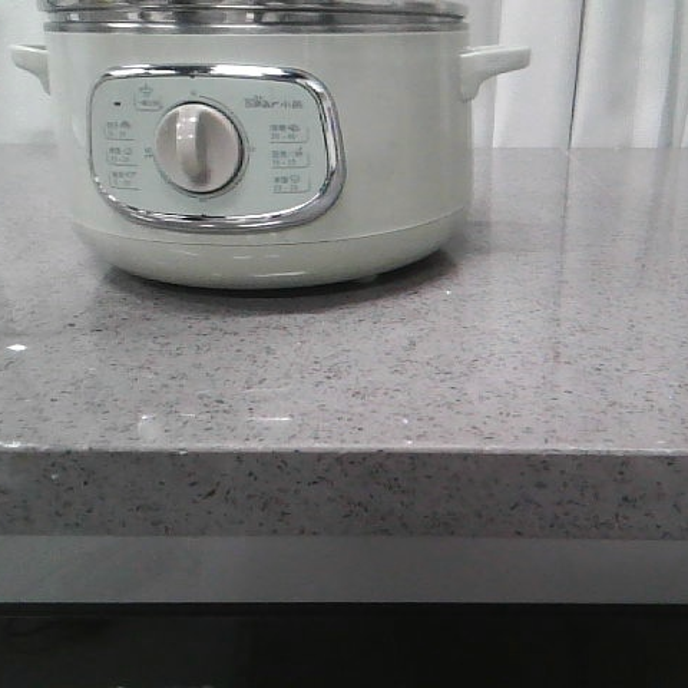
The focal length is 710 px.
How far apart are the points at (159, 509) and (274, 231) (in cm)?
14.2
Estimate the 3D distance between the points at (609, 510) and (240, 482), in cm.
13.6
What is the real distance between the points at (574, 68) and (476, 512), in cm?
67.7
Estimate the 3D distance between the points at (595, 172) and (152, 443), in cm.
70.3
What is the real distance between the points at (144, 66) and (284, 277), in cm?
11.4
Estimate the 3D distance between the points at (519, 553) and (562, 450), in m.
0.065
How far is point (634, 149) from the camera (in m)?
0.845
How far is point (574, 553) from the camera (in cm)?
29.4
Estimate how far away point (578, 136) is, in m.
0.831
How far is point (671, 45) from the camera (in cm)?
81.4
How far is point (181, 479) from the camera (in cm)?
25.6
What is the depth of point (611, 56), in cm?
79.6
